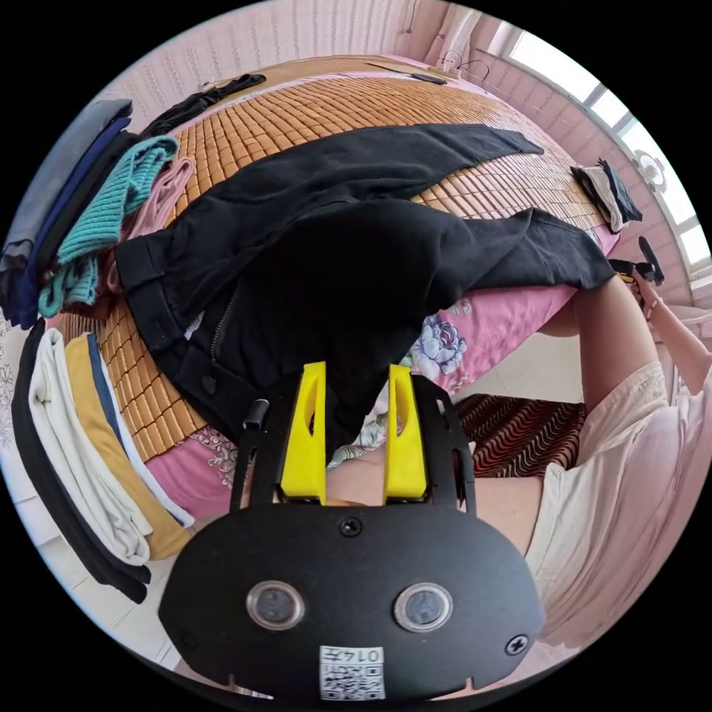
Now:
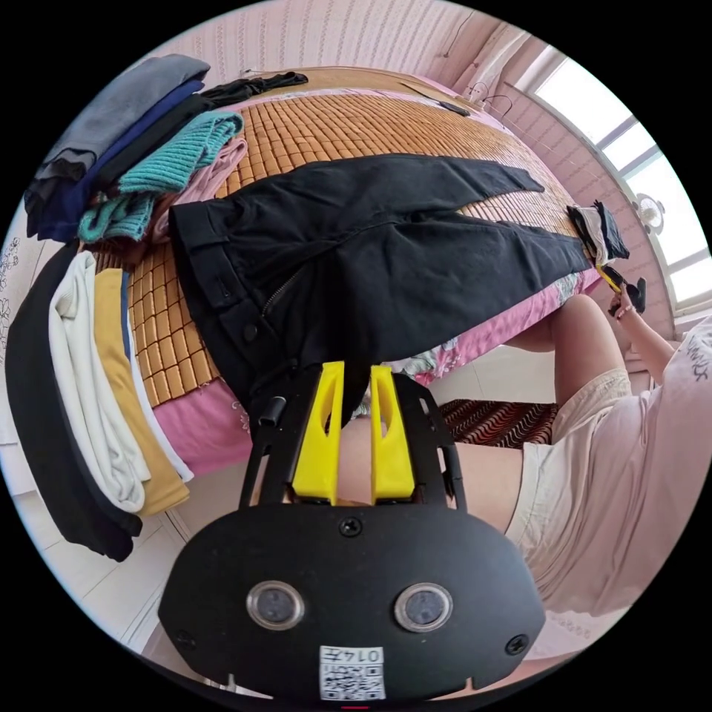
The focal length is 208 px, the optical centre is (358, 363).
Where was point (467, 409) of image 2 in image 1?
[486, 408]
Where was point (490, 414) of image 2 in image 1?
[512, 415]
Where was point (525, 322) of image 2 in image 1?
[546, 314]
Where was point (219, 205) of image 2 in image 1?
[162, 234]
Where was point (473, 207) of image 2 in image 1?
[463, 175]
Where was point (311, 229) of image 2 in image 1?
[245, 241]
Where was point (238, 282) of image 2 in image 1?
[176, 325]
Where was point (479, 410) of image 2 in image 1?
[499, 410]
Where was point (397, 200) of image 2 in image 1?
[357, 178]
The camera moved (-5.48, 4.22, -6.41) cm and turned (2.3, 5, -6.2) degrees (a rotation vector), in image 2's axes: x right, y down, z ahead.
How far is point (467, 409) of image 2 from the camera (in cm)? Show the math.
In image 1: (486, 408)
Lens distortion: too large to triangulate
Estimated depth ≈ 64.4 cm
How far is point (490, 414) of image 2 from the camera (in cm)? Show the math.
In image 1: (512, 415)
Lens distortion: too large to triangulate
Estimated depth ≈ 52.8 cm
